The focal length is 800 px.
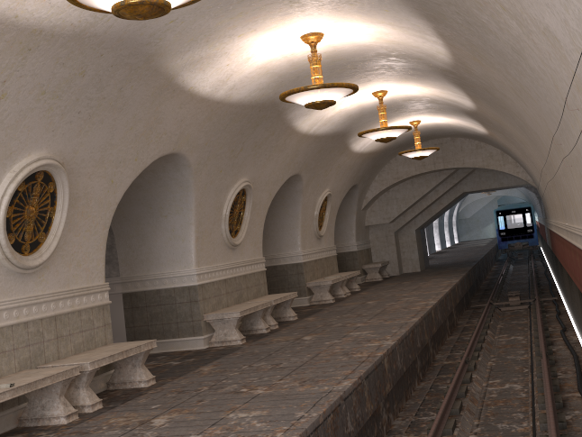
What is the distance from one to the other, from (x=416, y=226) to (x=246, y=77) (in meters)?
16.5

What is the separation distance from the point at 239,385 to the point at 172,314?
4059 mm

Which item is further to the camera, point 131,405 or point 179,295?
point 179,295

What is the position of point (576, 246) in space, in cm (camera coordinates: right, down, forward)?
(379, 37, 1055)

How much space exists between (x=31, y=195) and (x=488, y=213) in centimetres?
5502

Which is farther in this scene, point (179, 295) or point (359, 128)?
point (359, 128)

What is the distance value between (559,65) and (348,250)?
63.0 ft

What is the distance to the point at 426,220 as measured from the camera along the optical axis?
2632 cm

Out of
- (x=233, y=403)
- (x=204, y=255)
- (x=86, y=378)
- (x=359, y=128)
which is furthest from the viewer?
(x=359, y=128)

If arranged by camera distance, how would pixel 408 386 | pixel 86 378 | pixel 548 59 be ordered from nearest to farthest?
pixel 548 59 < pixel 86 378 < pixel 408 386

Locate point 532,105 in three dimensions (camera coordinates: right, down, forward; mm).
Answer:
(2522, -1173, 8214)

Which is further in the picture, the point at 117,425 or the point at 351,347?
the point at 351,347

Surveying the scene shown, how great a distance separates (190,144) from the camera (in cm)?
1122

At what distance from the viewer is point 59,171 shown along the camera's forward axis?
8.41m

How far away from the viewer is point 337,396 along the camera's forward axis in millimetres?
7405

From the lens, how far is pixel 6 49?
6752mm

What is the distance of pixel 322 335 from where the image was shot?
1218 cm

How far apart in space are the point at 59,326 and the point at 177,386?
146 centimetres

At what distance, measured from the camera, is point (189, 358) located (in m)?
11.5

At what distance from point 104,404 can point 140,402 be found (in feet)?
1.41

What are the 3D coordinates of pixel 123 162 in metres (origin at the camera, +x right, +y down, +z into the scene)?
(-2.03, -0.68, 9.76)

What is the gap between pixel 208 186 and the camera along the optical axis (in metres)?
12.5

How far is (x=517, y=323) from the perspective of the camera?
63.4ft
